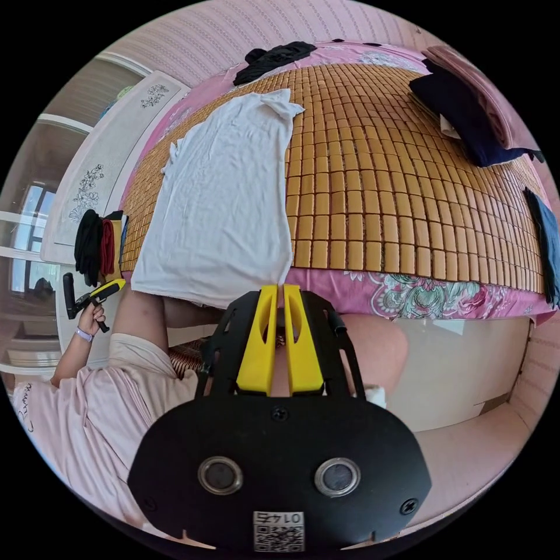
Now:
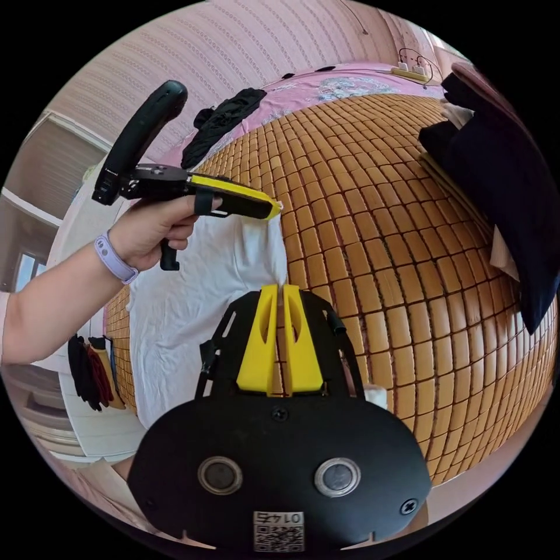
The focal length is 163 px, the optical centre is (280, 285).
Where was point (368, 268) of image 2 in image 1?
[367, 116]
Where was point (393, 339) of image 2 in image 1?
[379, 137]
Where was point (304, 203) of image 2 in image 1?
[336, 97]
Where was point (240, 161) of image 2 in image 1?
[294, 79]
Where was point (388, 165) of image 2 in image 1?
[388, 93]
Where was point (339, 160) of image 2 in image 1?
[360, 86]
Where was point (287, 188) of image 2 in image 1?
[327, 91]
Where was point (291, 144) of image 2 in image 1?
[332, 76]
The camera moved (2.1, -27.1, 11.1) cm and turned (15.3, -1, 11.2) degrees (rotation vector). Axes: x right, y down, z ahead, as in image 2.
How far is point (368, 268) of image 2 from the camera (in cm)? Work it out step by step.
In image 1: (367, 116)
Lens distortion: too large to triangulate
Depth ≈ 14.9 cm
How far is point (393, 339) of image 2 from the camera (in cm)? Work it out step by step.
In image 1: (379, 137)
Lens distortion: too large to triangulate
Depth ≈ 12.4 cm
